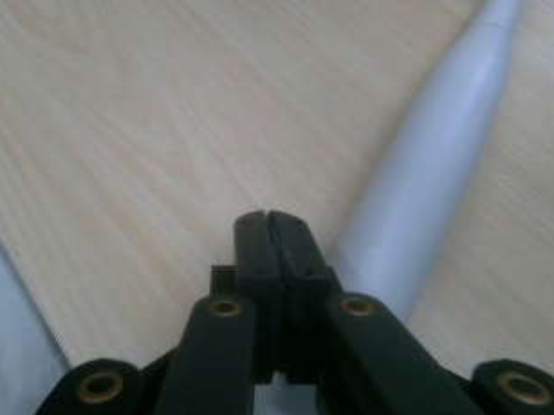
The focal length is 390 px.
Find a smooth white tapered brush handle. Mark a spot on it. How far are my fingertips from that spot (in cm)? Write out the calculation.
Where the fingertips would meet: at (261, 239), depth ≈ 11.2 cm
Smooth white tapered brush handle: at (387, 251), depth ≈ 9.4 cm
Ahead = object depth − fingertip depth = 9.4 − 11.2 = -1.8 cm
Right of the fingertips ≈ 2.9 cm
Down from the fingertips ≈ 0.2 cm
Distance = √(ahead² + right² + down²) = √((-1.8)² + 2.9² + 0.2²) = 3.4 cm
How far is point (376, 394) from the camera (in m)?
0.05
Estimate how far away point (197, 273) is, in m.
0.13
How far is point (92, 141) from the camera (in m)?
0.15
